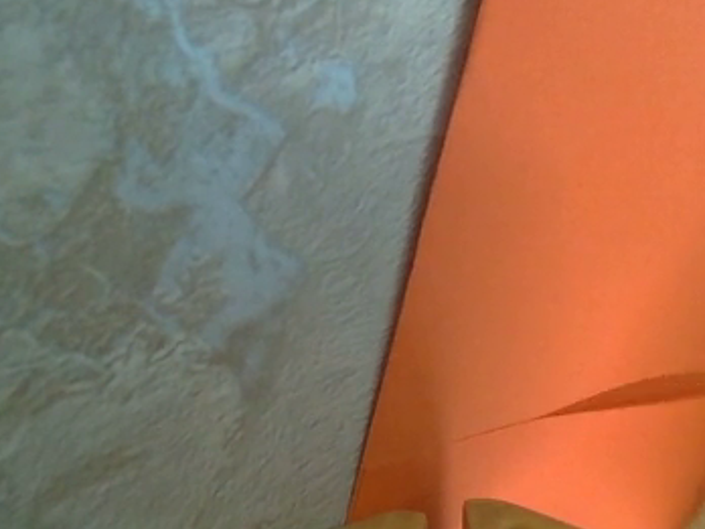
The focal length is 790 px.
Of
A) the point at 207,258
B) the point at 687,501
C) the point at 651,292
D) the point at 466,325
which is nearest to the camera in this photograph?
the point at 207,258

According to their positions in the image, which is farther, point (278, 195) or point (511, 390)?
point (511, 390)

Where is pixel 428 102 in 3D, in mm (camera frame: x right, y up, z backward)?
(7, 15, -71)

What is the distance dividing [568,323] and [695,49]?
0.037m

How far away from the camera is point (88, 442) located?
63mm

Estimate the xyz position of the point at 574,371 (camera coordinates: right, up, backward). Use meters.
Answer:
(0.029, -0.014, -0.101)

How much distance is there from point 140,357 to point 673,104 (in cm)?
7.0

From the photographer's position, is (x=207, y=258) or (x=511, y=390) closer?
(x=207, y=258)

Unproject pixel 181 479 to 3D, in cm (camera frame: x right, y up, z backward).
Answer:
(-1.5, -1.8, -7.0)

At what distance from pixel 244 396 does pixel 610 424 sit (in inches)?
2.47

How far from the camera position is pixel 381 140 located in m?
0.070

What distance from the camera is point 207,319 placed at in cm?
6.6

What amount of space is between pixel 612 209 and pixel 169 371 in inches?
2.24

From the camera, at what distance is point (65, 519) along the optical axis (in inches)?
2.54

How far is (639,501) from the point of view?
125 millimetres

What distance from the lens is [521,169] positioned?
0.082 m

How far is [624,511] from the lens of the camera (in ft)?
0.404

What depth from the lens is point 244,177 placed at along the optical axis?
0.063m

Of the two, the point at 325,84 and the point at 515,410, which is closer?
the point at 325,84

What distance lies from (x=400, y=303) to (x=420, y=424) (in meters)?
0.016

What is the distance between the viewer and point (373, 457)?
84mm

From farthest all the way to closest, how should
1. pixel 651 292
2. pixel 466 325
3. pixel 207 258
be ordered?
1. pixel 651 292
2. pixel 466 325
3. pixel 207 258
